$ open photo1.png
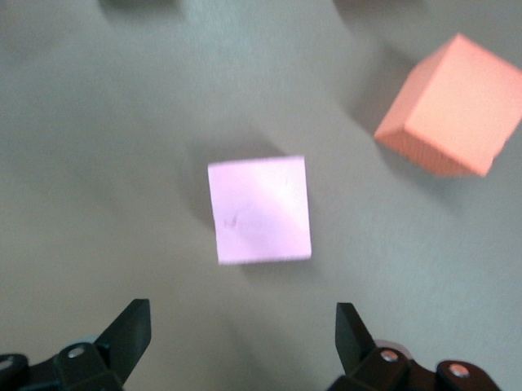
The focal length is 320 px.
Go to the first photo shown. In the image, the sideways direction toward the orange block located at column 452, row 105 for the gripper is right.
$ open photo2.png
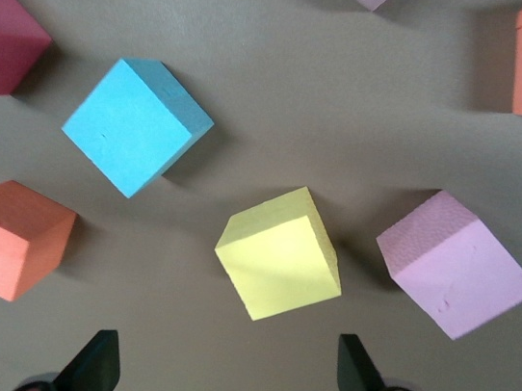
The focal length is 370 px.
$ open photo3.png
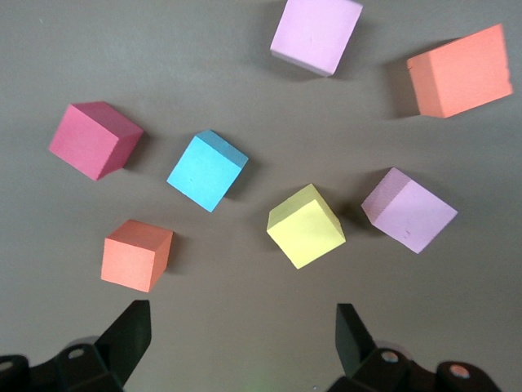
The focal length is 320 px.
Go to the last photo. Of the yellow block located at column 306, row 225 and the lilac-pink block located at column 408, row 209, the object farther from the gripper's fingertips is the lilac-pink block.
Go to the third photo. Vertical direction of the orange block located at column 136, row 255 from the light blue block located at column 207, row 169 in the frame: down
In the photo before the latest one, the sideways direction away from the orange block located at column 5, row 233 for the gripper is right.
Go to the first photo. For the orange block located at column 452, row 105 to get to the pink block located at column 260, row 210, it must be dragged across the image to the left.
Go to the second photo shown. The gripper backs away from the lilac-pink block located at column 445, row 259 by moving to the left.
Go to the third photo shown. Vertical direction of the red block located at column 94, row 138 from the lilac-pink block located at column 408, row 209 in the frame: up
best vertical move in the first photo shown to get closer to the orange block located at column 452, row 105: up
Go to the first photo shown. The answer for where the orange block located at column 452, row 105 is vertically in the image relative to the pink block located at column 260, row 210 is up.
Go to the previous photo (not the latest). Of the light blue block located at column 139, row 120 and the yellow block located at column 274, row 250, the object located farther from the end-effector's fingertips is the light blue block.
